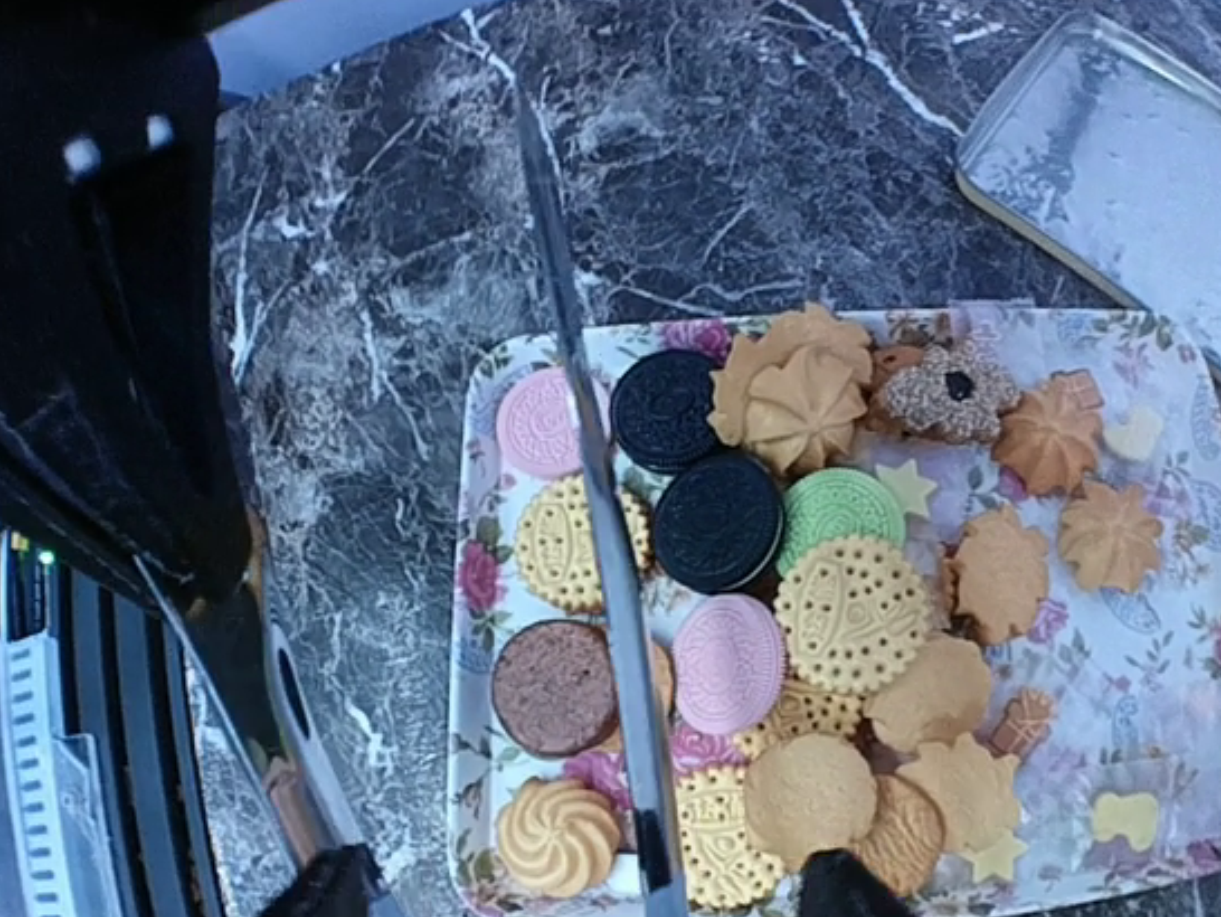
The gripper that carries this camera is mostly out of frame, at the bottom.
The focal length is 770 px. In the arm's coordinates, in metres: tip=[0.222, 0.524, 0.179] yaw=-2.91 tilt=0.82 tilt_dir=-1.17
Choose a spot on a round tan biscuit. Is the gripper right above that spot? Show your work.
Round tan biscuit: at (812, 783)
Spot straight below the gripper: (668, 824)
Offset right in the image ~ 0.045 m
Offset up in the image ~ 0.012 m
Image right, in the arm's axes = (cos(yaw), sin(yaw)) = (cos(-2.91), sin(-2.91)) = (-0.973, -0.230)
Image up, in the arm's axes = (-sin(yaw), cos(yaw)) = (0.230, -0.973)
Move = offset right * image right + offset up * image up = 0.045 * (-0.973, -0.230) + 0.012 * (0.230, -0.973) = (-0.041, -0.022) m
New position = tip + move = (0.222, 0.524) + (-0.041, -0.022) = (0.181, 0.502) m
Length of the move = sqrt((-0.041)**2 + (-0.022)**2) = 0.047 m
Lined up (within 0.02 m)? 0.047 >= 0.02, so no
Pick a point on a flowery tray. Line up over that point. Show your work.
Flowery tray: at (1155, 672)
Spot straight below the gripper: (668, 824)
Offset right in the image ~ 0.179 m
Offset up in the image ~ 0.036 m
Image right, in the arm's axes = (cos(yaw), sin(yaw)) = (cos(-2.91), sin(-2.91)) = (-0.973, -0.230)
Image up, in the arm's axes = (-sin(yaw), cos(yaw)) = (0.230, -0.973)
Move = offset right * image right + offset up * image up = 0.179 * (-0.973, -0.230) + 0.036 * (0.230, -0.973) = (-0.166, -0.076) m
New position = tip + move = (0.222, 0.524) + (-0.166, -0.076) = (0.056, 0.448) m
Length of the move = sqrt((-0.166)**2 + (-0.076)**2) = 0.183 m
Lined up before moving (within 0.02 m)? 0.183 >= 0.02, so no
